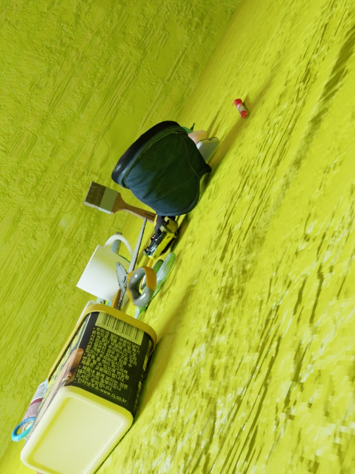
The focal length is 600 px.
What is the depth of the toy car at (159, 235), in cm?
82.7
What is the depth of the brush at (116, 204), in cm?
95.6
